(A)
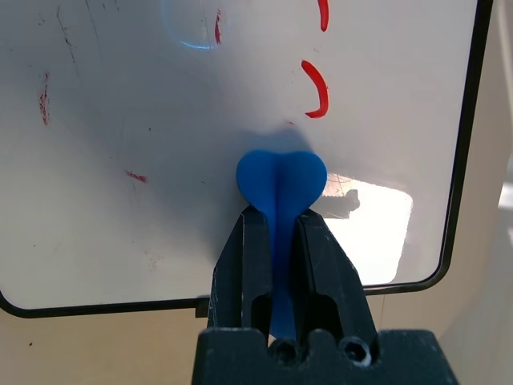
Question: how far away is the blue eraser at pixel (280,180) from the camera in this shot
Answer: 10.9 cm.

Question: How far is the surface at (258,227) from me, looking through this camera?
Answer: 9.9 cm.

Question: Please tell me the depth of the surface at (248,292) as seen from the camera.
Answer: 7.7 cm.

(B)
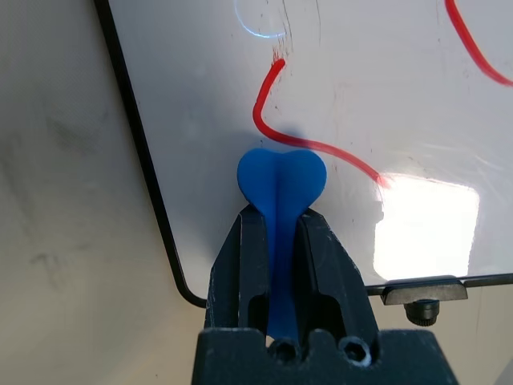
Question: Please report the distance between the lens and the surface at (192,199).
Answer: 13.6 cm.

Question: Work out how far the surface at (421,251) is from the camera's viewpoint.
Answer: 14.5 cm.

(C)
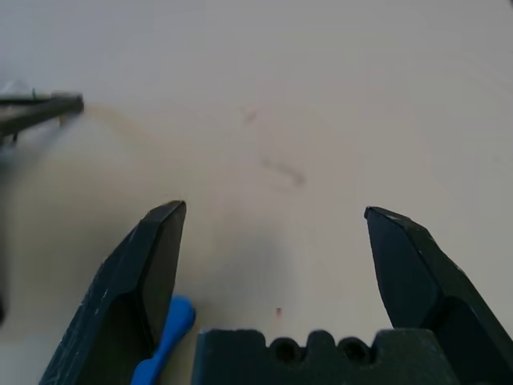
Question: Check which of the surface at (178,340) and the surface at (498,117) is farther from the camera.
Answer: The surface at (498,117).

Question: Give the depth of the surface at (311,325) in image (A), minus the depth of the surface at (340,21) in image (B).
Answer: -2.9 cm.

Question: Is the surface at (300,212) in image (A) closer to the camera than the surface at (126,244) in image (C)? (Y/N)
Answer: N.

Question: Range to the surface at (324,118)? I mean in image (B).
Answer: 12.5 cm.

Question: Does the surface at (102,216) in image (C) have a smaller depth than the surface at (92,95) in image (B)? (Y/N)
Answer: N.

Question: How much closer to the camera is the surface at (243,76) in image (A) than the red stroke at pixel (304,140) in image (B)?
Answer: 2.0 cm.

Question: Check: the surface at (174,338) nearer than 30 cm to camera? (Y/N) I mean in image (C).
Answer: Y.

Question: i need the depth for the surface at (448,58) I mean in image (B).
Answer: 11.7 cm.

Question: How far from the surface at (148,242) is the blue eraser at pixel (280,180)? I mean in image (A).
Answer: 6.1 cm.

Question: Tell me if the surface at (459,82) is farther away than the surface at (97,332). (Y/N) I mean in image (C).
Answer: Y.

